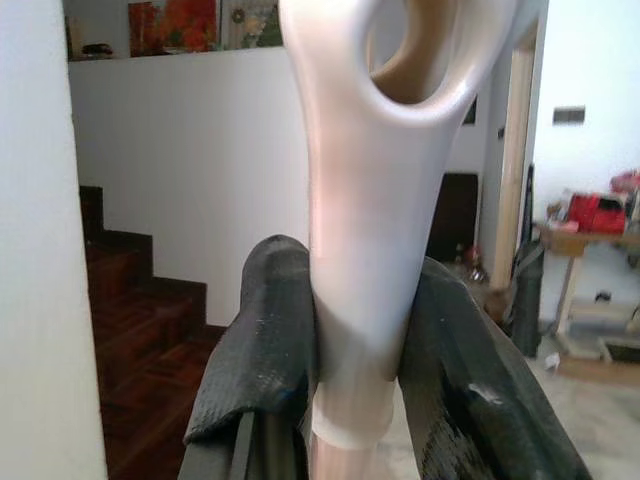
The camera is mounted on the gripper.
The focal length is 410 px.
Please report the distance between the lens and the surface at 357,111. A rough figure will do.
6 cm
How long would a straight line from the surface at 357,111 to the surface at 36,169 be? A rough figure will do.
51 cm
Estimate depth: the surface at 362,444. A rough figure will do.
10 cm
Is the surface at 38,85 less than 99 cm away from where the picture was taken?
yes
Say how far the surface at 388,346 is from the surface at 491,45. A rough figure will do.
5 cm
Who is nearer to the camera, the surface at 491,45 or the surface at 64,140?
the surface at 491,45
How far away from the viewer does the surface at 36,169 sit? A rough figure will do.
45 cm
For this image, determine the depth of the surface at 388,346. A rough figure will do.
8 cm
